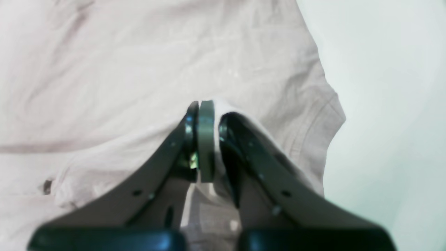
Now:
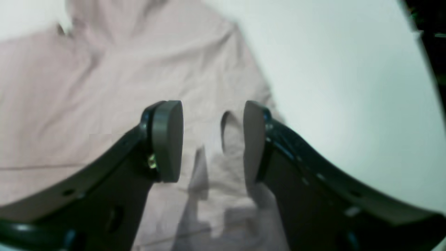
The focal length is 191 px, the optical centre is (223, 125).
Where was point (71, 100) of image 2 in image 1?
[58, 65]
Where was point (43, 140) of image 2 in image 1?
[30, 114]
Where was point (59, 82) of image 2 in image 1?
[42, 40]
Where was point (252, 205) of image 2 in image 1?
hidden
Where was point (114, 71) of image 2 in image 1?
[108, 26]
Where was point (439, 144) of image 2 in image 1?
out of view
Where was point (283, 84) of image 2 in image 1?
[334, 45]
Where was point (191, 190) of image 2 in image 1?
hidden
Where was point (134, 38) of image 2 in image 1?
out of view
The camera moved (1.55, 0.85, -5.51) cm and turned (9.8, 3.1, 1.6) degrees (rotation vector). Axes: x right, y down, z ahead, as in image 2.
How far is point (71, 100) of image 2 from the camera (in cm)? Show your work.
In image 1: (58, 65)
Lens distortion: small
Corrected for the turn = (58, 65) rotated by (-9.8, -3.1, -1.6) degrees = (45, 102)
Parallax in x = 45 - 71 = -26 px
Pixels from centre = 45 - 223 = -178 px
Depth = (focal length * move right - pixels from centre * move ahead) / parallax = (191 * 1.55 - (-178) * (-5.51)) / (-26) = (296.05 - 980.78) / (-26) = -684.73 / (-26) = 26.3 cm
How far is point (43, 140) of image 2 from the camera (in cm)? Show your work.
In image 1: (30, 114)
Lens distortion: small
Corrected for the turn = (30, 114) rotated by (-9.8, -3.1, -1.6) degrees = (7, 153)
Parallax in x = 7 - 43 = -36 px
Pixels from centre = 7 - 223 = -216 px
Depth = (focal length * move right - pixels from centre * move ahead) / parallax = (191 * 1.55 - (-216) * (-5.51)) / (-36) = (296.05 - 1190.16) / (-36) = -894.11 / (-36) = 24.8 cm
